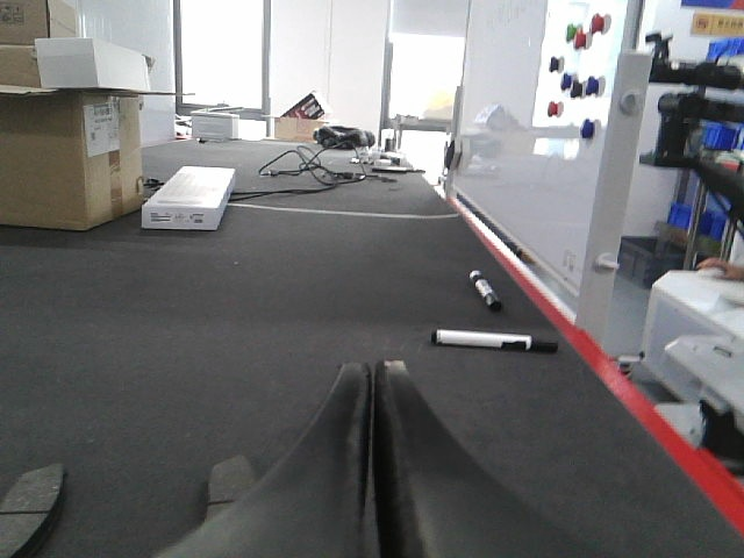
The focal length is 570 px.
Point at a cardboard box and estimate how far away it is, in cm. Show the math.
Location: (71, 63)
Opposite edges: (91, 88), (93, 39)
Span in the image = √((93 − 91)² + (88 − 39)²) = 49 px
True span ≈ 7.9 cm
Distance = focal length × true span / span in the image = 570 × 7.9 / 49 = 91.9 cm
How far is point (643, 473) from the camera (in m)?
0.46
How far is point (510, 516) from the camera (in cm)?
6.7
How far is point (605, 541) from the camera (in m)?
0.38
